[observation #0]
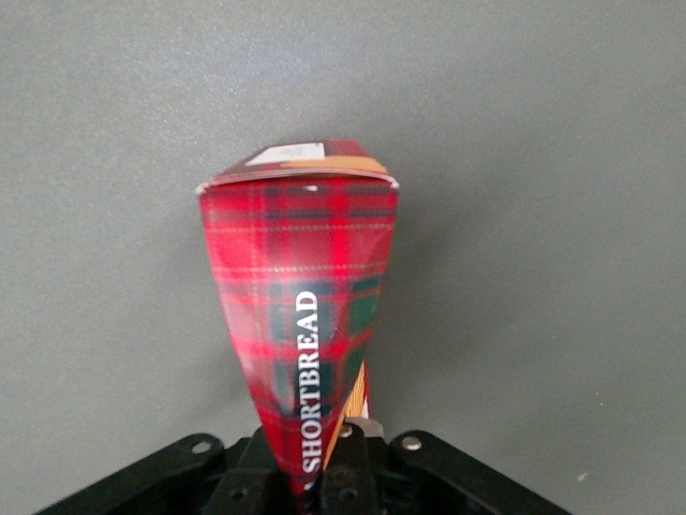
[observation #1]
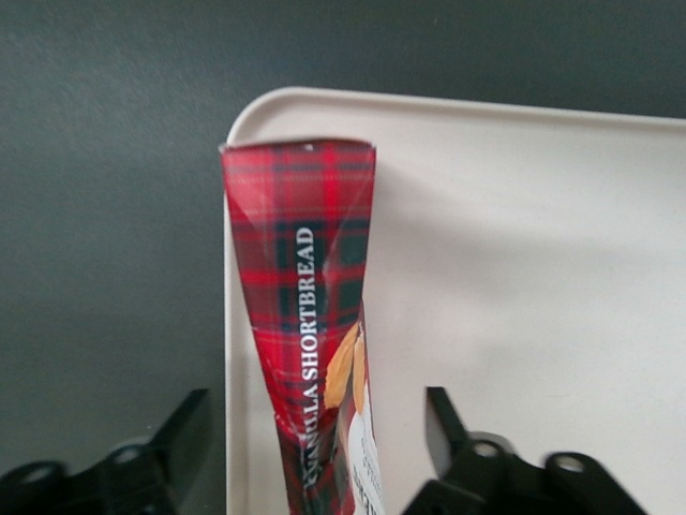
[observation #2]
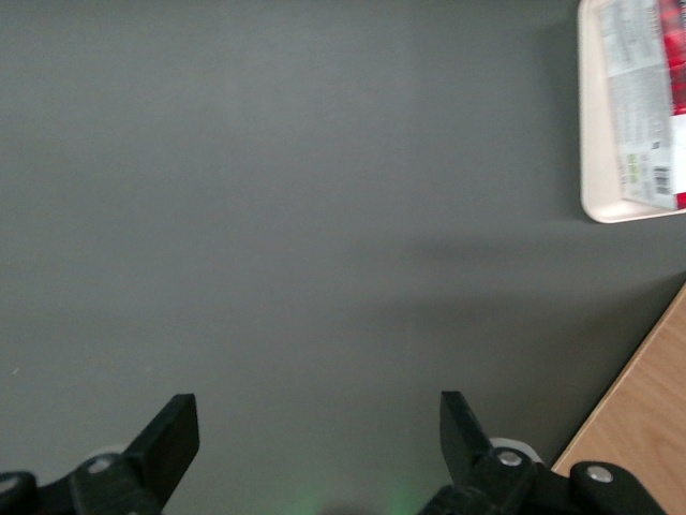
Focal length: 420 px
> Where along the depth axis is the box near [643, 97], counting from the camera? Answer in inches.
17.6 inches
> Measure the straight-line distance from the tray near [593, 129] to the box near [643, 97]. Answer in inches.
2.1 inches
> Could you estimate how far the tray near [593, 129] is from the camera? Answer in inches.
18.8 inches
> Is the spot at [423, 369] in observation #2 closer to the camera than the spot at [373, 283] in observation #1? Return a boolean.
False
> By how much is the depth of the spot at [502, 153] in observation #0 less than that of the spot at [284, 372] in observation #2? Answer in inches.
15.9 inches
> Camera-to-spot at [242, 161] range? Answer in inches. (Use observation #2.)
20.3 inches
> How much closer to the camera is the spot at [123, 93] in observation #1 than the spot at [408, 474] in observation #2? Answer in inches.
17.4 inches
